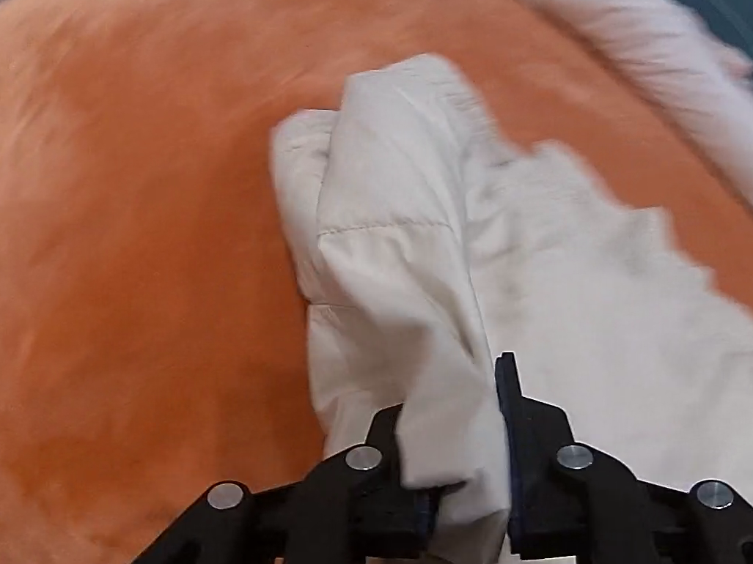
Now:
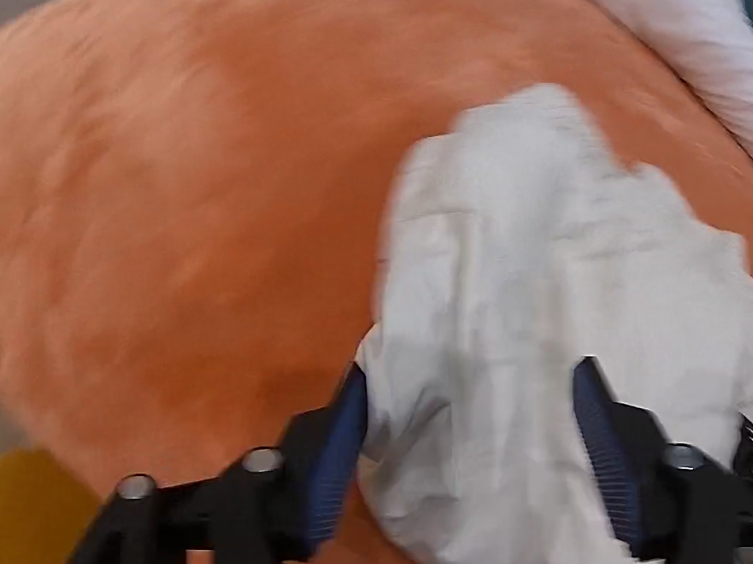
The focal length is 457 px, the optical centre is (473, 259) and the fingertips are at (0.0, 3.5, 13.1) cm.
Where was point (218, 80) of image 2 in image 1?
[61, 116]
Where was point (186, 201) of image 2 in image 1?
[24, 262]
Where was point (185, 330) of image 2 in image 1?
[31, 409]
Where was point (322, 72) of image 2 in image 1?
[176, 87]
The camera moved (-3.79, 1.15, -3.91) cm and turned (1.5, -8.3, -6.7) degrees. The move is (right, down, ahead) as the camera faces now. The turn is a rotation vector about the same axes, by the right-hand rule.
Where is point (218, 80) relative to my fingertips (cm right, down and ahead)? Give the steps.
Same point in image 1: (61, 116)
Lens distortion: too large to triangulate
Estimated depth ≈ 24.6 cm
Right of the camera ≈ -16.5 cm
Down from the camera ≈ -11.6 cm
From the fingertips = (right, down, depth) - fingertips = (-16.5, -11.6, 24.6) - (0.0, 3.5, 13.1) = (-16.5, -15.1, 11.5) cm
Would closing now pinch that exact spot? no
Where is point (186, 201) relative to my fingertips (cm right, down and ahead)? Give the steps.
Same point in image 1: (24, 262)
Lens distortion: too large to triangulate
Estimated depth ≈ 20.0 cm
Right of the camera ≈ -14.7 cm
Down from the camera ≈ -3.0 cm
From the fingertips = (right, down, depth) - fingertips = (-14.7, -3.0, 20.0) - (0.0, 3.5, 13.1) = (-14.7, -6.5, 6.9) cm
Would closing now pinch that exact spot? no
